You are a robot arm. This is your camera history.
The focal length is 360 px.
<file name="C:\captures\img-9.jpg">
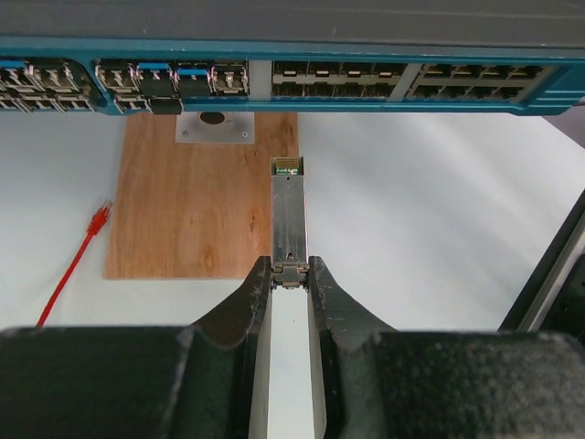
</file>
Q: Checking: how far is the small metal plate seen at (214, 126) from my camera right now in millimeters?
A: Maybe 452 mm.
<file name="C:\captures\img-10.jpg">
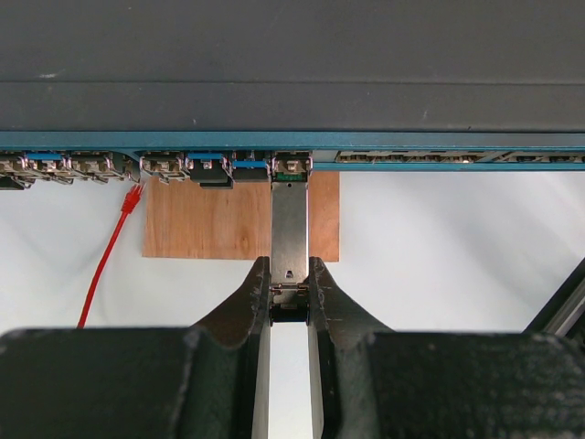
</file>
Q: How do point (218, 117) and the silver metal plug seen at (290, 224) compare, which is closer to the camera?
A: Point (218, 117) is closer.
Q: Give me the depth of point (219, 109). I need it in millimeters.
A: Depth: 111 mm.
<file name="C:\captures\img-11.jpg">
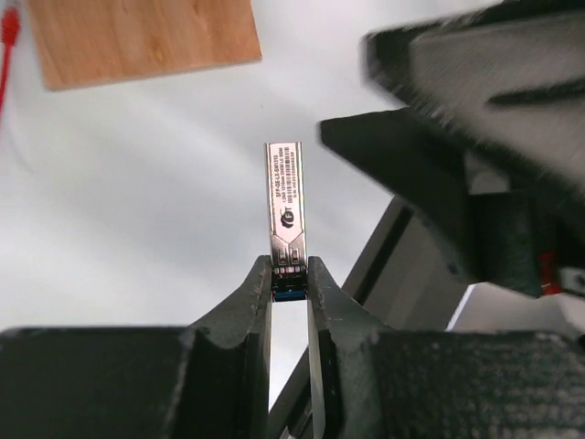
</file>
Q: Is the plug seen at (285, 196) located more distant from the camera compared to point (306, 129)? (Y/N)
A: N
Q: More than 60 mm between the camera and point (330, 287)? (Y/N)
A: Y
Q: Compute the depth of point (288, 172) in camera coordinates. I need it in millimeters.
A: Somewhere near 130 mm.
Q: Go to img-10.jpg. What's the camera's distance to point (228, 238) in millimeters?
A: Estimated at 401 mm.
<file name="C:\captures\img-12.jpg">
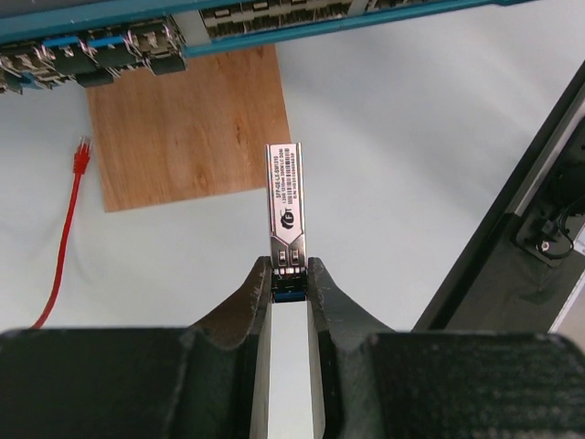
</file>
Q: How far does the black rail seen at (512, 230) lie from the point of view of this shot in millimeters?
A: 443 mm from the camera.
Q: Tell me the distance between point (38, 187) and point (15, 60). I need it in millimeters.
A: Around 337 mm, point to point.
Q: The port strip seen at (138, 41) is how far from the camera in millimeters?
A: Around 122 mm.
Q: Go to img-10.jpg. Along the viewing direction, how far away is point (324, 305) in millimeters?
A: About 92 mm.
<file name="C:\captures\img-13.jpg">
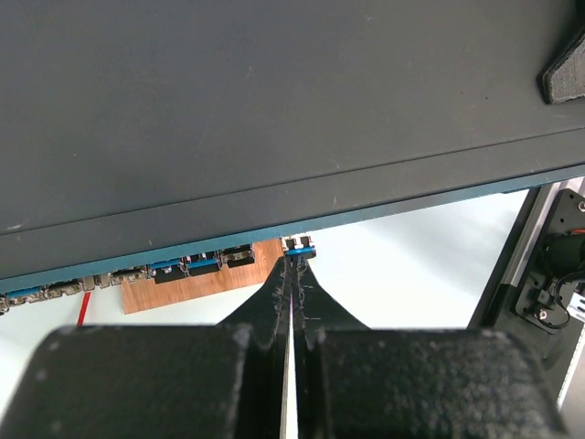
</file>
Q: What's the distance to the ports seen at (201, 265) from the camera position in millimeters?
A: Somewhere near 139 mm.
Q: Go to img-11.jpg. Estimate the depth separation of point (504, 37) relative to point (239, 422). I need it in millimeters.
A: Depth difference is 31 mm.
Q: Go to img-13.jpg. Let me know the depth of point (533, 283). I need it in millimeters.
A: I'd say 472 mm.
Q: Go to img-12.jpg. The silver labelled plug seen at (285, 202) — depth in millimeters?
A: Its depth is about 131 mm.
